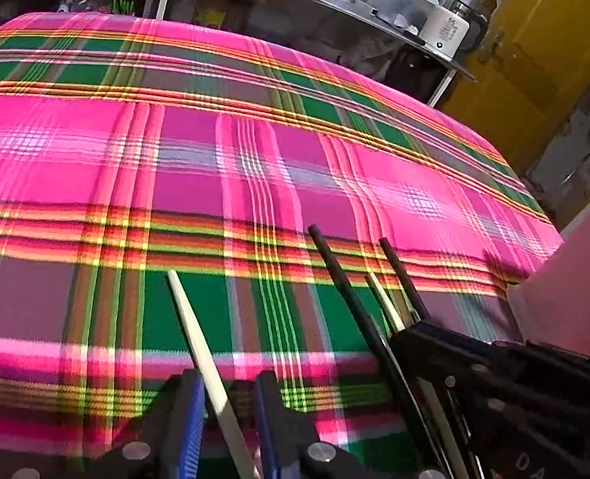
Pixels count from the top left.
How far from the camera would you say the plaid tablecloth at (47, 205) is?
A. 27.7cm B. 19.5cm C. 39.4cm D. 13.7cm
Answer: D.
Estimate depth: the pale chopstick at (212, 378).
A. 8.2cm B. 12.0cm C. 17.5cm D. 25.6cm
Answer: B.
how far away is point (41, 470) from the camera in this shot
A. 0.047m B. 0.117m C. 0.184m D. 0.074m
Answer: D.
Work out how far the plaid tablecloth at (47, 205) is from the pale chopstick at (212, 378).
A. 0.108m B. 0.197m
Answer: A.
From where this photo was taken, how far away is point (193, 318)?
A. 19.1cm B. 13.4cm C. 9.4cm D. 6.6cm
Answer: B.
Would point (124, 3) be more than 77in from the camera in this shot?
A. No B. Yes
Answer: A.
